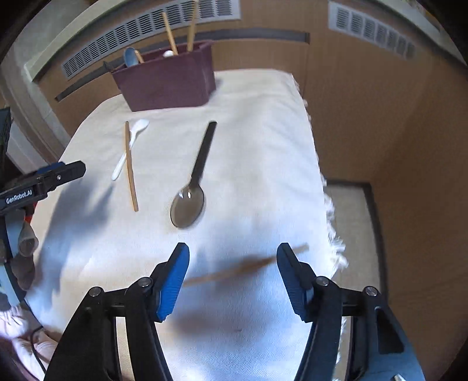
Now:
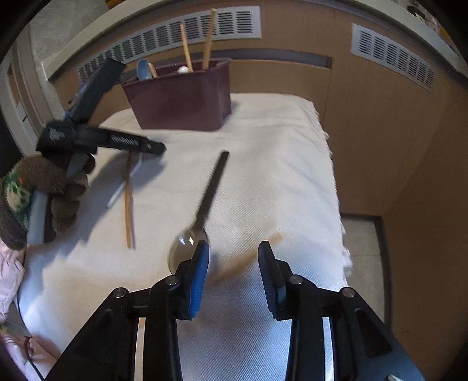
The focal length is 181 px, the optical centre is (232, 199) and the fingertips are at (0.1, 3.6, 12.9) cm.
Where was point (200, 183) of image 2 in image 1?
[193, 150]
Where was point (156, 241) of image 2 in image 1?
[158, 202]
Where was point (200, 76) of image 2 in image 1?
[185, 58]
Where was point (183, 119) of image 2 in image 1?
[172, 98]
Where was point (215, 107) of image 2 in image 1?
[201, 85]
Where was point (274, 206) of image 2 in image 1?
[260, 162]
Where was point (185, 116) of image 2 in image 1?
[173, 95]
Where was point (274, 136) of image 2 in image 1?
[257, 106]
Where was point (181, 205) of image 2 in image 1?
[177, 169]
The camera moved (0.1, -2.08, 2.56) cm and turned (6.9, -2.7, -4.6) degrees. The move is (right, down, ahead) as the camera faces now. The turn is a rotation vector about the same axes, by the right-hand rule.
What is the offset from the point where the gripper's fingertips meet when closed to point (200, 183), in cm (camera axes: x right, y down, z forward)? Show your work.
In image 1: (193, 150)
Lens distortion: too large to triangulate
Depth ≈ 20.2 cm
Right of the camera = (x − centre x) × depth ÷ focal length = (200 − 232) × 20.2 ÷ 181 = -3.6 cm
Down from the camera = (y − centre y) × depth ÷ focal length = (183 − 199) × 20.2 ÷ 181 = -1.8 cm
From the fingertips = (right, down, depth) − fingertips = (-3.6, -1.8, 20.2) − (0.1, 3.6, 12.9) = (-3.7, -5.4, 7.3) cm
Would the fingertips close on that exact spot? no
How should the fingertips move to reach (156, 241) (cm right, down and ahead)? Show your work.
In image 1: (158, 202)
Lens distortion: too large to triangulate
Depth ≈ 16.1 cm
Right of the camera ≈ -7.5 cm
Down from the camera ≈ 4.2 cm
From the fingertips = (right, down, depth) − fingertips = (-7.5, 4.2, 16.1) − (0.1, 3.6, 12.9) = (-7.6, 0.6, 3.2) cm
Would the fingertips close on that exact spot? no
